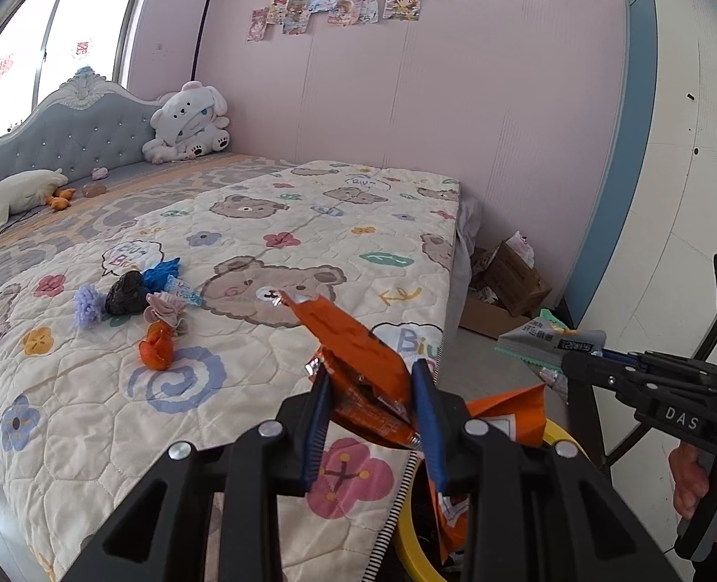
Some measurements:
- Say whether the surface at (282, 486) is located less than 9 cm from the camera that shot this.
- Yes.
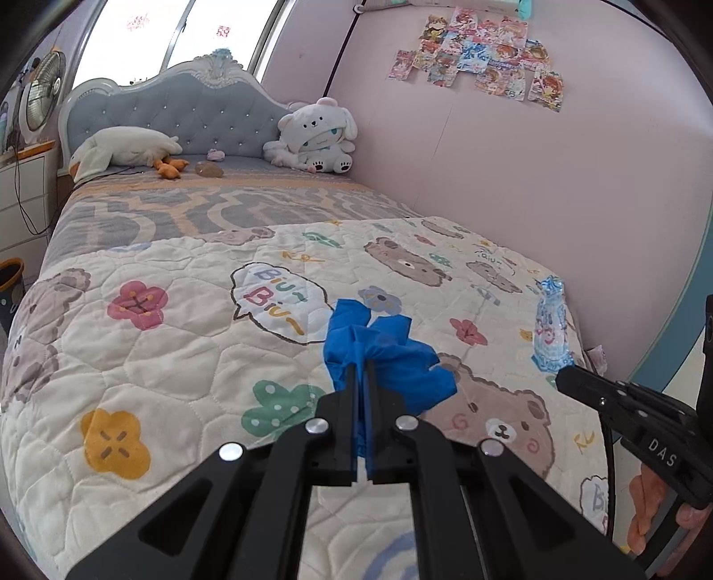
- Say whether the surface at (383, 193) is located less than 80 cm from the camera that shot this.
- No.
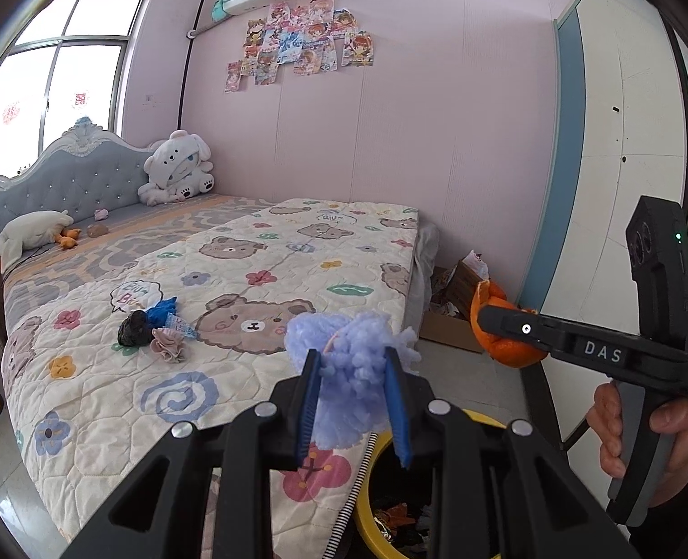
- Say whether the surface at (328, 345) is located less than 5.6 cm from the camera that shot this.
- No.
